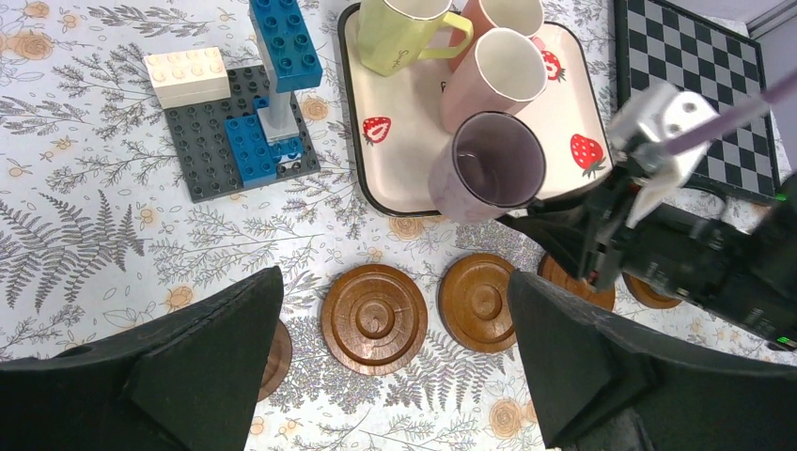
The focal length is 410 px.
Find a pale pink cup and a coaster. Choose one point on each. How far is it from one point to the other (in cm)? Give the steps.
Pale pink cup: at (502, 74), depth ~ 44.0 cm
Coaster: at (374, 317), depth ~ 40.9 cm
Offset in the image plane ~ 29.2 cm
Depth offset = 44.0 - 40.9 = 3.1 cm
Straight-line distance = sqrt(offset in the image plane**2 + depth offset**2) = sqrt(29.2**2 + 3.1**2) = 29.4 cm
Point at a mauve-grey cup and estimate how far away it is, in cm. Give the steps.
Pixel: (488, 166)
Opposite edges: (454, 220), (525, 124)
Span in pixels = sqrt((525 - 454)**2 + (220 - 124)**2) = 119 px
Actual span ~ 10.9 cm
Distance = focal length * actual span / span in pixels = 410 * 10.9 / 119 = 37.6 cm
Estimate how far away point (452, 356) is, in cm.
43.2
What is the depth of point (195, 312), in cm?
9.6
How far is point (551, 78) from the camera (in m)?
0.563
